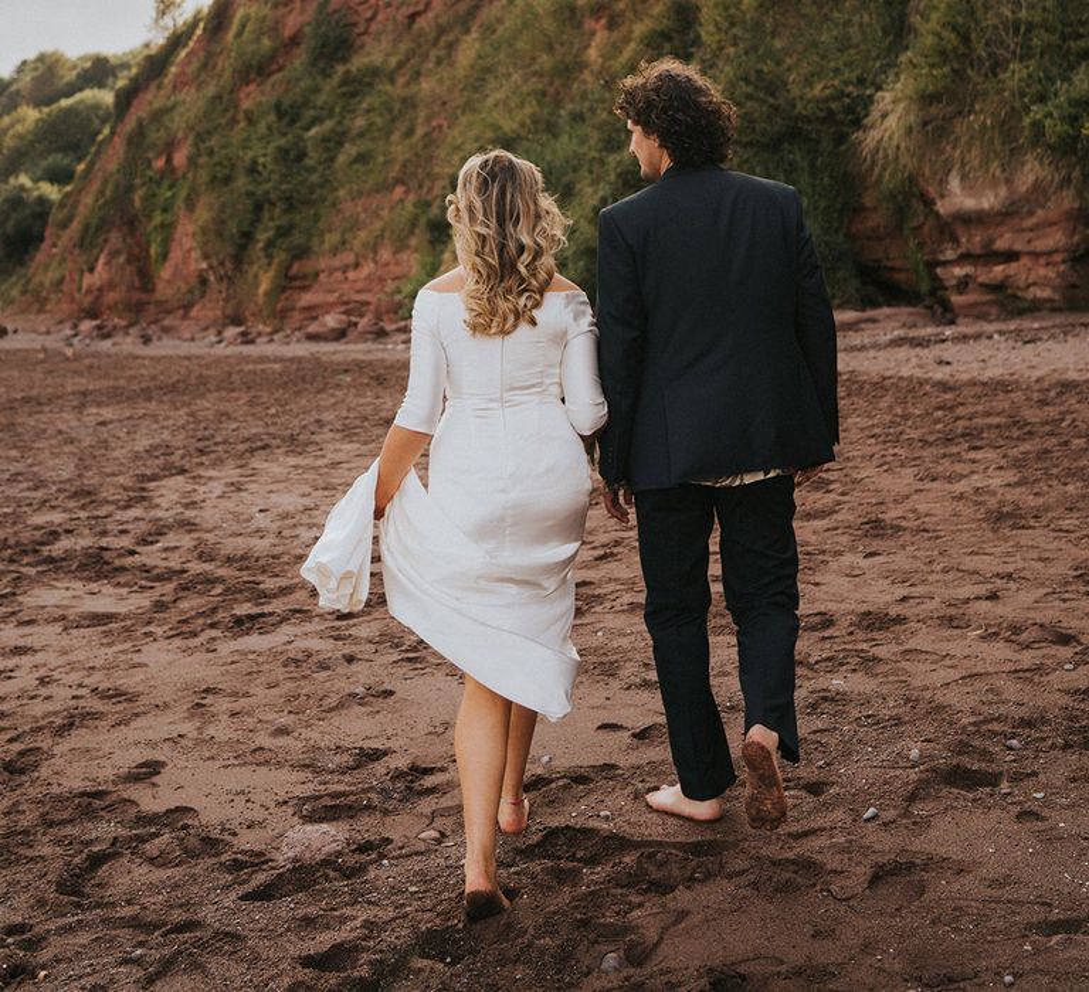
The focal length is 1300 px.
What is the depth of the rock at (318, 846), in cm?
373.4
